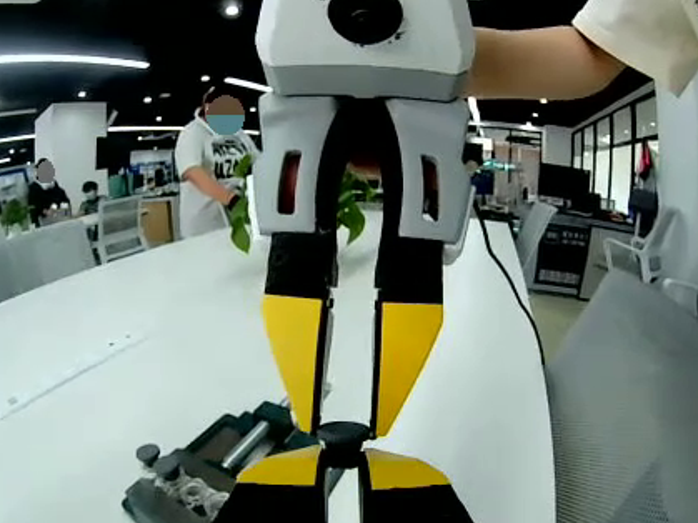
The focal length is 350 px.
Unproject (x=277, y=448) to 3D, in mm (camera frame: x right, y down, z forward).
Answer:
(-58, 150, 251)

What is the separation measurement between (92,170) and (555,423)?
5.656m

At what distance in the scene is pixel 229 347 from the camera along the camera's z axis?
1.525ft

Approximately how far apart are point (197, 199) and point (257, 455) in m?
1.563

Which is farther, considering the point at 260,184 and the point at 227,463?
the point at 227,463

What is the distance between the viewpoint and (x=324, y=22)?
9.3cm

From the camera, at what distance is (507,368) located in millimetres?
407

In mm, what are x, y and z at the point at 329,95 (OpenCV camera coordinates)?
(-8, -68, 133)

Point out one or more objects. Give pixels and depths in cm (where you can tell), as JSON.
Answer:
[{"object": "dark metal vise", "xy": [227, 448], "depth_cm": 24.2}, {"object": "grey mesh chair", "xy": [673, 463]}, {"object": "stopper", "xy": [340, 437], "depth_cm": 10.8}]

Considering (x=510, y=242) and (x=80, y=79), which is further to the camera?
(x=80, y=79)

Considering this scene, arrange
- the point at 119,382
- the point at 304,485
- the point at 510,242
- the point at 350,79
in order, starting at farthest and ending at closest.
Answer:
the point at 510,242, the point at 119,382, the point at 350,79, the point at 304,485

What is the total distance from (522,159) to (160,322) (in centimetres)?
587.4

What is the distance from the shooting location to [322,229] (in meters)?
0.124

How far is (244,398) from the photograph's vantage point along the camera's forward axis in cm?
35.3

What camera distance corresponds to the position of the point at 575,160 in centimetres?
482.9

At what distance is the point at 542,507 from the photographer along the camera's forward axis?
0.653ft

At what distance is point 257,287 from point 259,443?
49.6 centimetres

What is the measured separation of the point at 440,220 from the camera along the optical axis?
0.119 m
